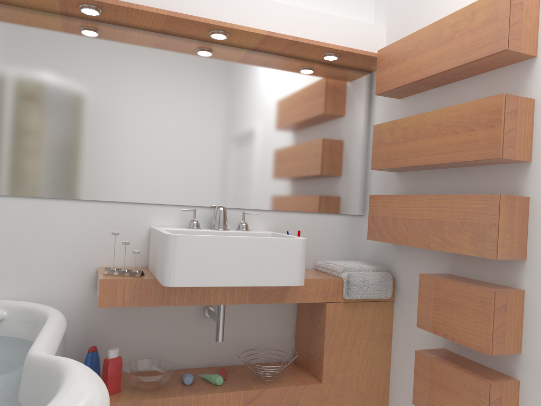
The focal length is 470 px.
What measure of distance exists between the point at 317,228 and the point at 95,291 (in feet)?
4.17

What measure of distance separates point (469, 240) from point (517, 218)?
19 cm

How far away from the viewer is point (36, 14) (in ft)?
7.29

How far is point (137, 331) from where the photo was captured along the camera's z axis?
2420mm

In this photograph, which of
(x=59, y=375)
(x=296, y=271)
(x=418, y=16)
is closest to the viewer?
(x=59, y=375)

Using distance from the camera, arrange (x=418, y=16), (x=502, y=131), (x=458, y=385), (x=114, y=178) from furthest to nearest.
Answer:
(x=418, y=16), (x=114, y=178), (x=458, y=385), (x=502, y=131)

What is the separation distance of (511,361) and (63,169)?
7.06 feet

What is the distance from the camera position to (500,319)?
1.77 metres

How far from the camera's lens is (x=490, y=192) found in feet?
6.55

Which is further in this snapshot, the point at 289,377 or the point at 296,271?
the point at 289,377

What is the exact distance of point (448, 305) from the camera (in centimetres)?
196

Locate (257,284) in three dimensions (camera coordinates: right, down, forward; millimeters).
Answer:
(-60, 359, 2072)

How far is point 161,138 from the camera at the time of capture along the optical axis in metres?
2.44

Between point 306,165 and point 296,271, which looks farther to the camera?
point 306,165

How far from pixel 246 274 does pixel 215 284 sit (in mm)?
142

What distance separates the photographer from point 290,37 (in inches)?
95.1

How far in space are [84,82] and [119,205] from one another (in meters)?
0.63

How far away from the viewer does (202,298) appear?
2.17 metres

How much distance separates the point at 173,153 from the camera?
2465 mm

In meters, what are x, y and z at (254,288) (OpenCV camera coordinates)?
(-0.08, 0.41, 2.27)

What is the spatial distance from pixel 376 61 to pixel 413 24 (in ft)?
0.88

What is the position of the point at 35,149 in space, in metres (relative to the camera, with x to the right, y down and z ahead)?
(-1.12, -0.25, 2.23)

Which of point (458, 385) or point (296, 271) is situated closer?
point (458, 385)
